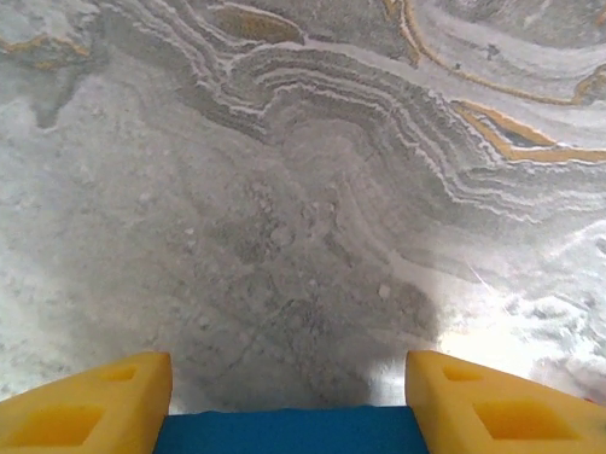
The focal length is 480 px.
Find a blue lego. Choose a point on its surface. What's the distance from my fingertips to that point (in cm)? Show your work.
Where the fingertips would meet: pixel (286, 379), depth ≈ 9.3 cm
Blue lego: pixel (292, 447), depth ≈ 7.7 cm
Ahead = object depth − fingertip depth = 7.7 − 9.3 = -1.6 cm
Right of the fingertips ≈ 0.1 cm
Down from the fingertips ≈ 0.5 cm
Distance = √(ahead² + right² + down²) = √((-1.6)² + 0.1² + 0.5²) = 1.7 cm
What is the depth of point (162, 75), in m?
0.085
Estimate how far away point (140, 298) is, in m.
0.095
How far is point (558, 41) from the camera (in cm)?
8.6
